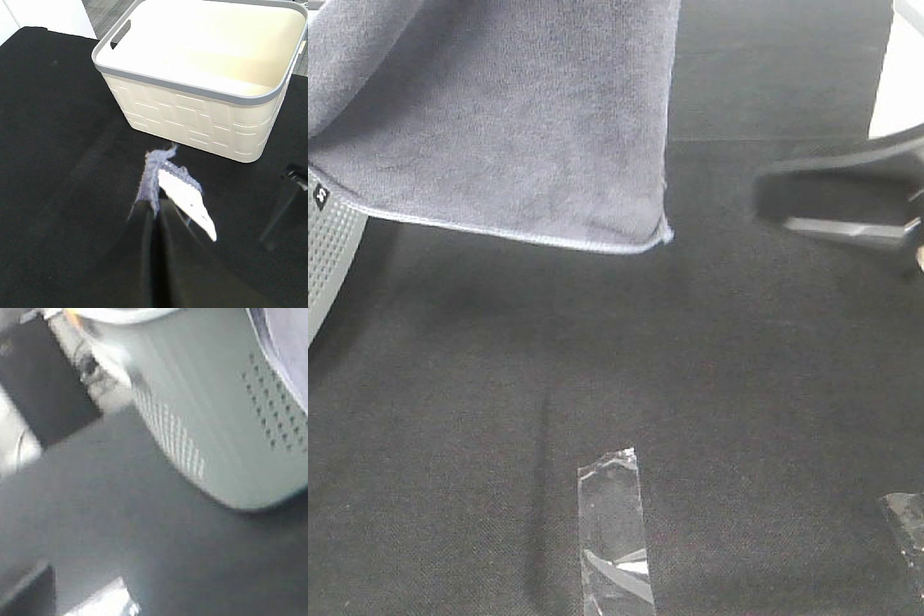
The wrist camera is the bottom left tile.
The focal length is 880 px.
Please determine whether the perforated grey basket @ (x=226, y=400) is closer to the camera than point (x=190, y=545). Write 1 for yes and 0 for no. Answer: 1
What's the depth to point (x=230, y=470)? Answer: Around 46.9 centimetres
Does point (x=219, y=365) lie beyond 30 centimetres of the camera? Write 1 for yes and 0 for no. Answer: 1
How far is point (x=41, y=538) from me, looking through this camera? Answer: Around 59.4 centimetres
what is distance between point (x=257, y=553) and the perforated grey basket @ (x=226, y=400) Answer: Around 8.9 centimetres
